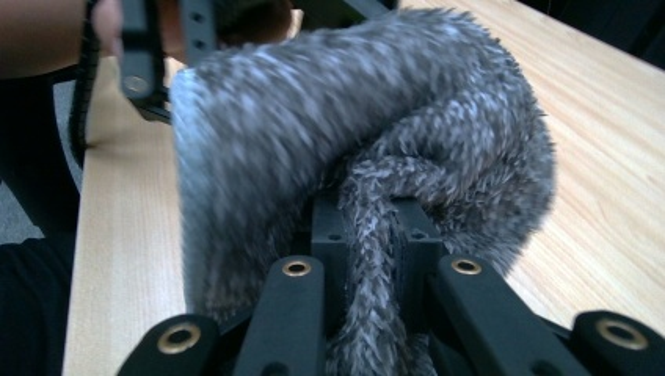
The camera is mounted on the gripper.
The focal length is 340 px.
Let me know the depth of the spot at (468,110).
Maybe 3in.
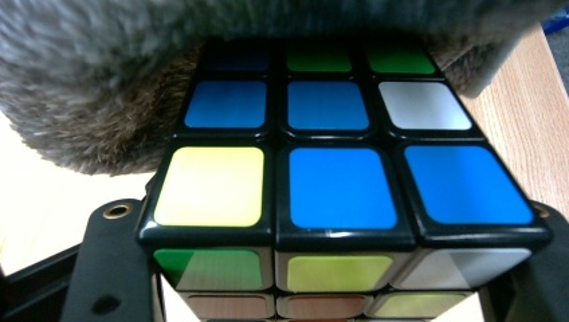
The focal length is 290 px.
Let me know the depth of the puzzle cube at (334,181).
Maybe 2in.
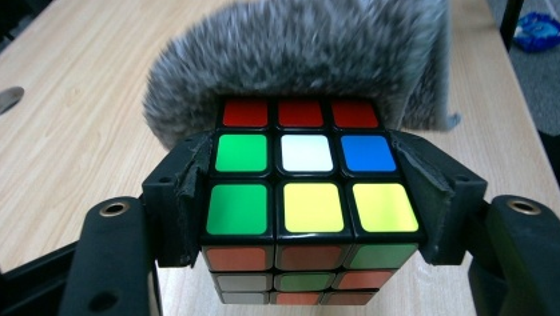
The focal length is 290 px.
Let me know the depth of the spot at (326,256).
Maybe 3in.
